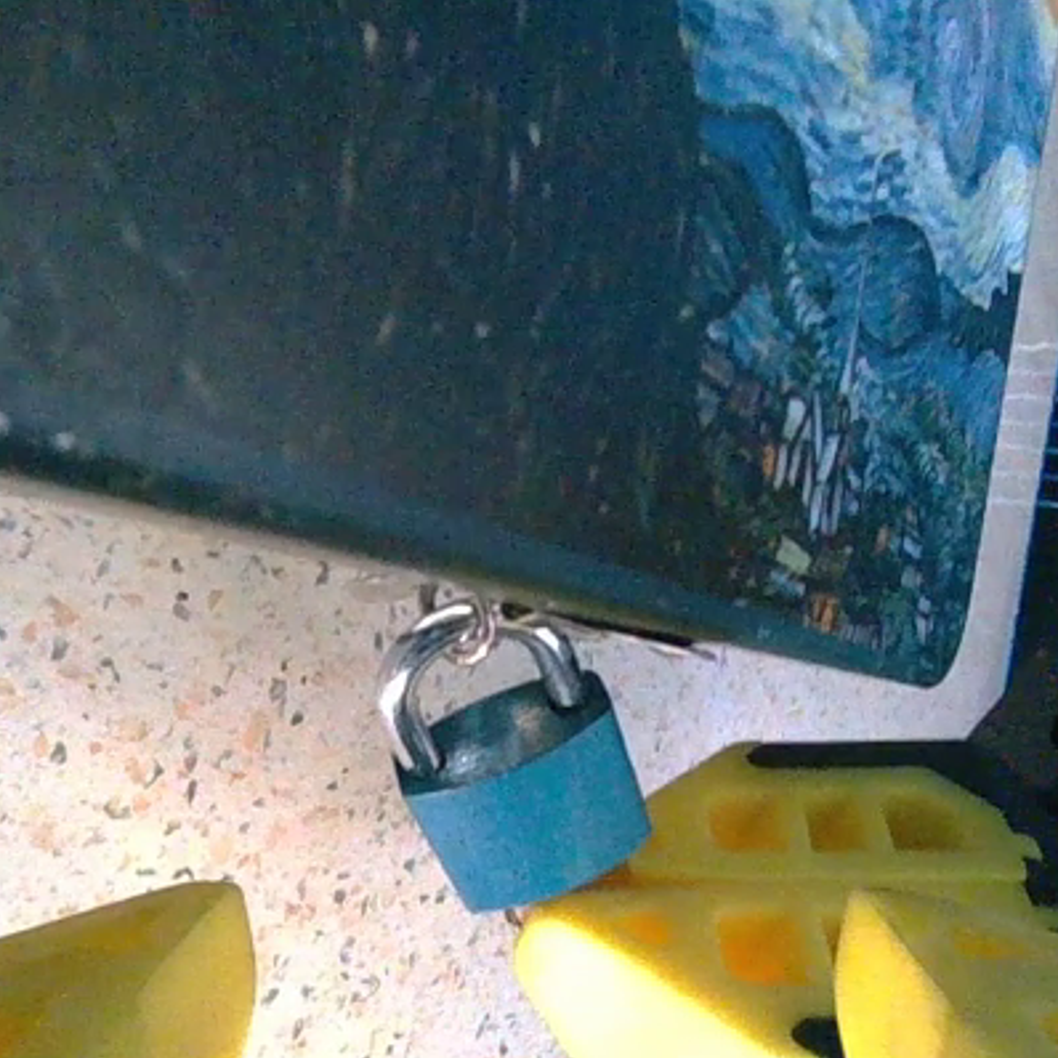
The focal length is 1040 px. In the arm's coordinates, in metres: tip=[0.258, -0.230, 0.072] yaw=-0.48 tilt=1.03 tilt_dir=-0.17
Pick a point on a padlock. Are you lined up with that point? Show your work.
Padlock: pixel (519, 788)
Spot straight below the gripper: (118, 780)
Error right in the image ≈ 0.016 m
Error up in the image ≈ 0.005 m
Image right, in the arm's axes = (cos(yaw), sin(yaw)) = (cos(-0.48), sin(-0.48)) = (0.887, -0.462)
Image up, in the arm's axes = (-sin(yaw), cos(yaw)) = (0.462, 0.887)
Move = error right × image right + error up × image up = 0.016 × (0.887, -0.462) + 0.005 × (0.462, 0.887) = (0.017, -0.003) m
Goal = tip + move = (0.258, -0.230) + (0.017, -0.003) = (0.275, -0.233) m
Distance to move = √(0.017² + (-0.003)²) = 0.017 m
Lined up (within 0.02 m)? 0.017 < 0.02, so yes
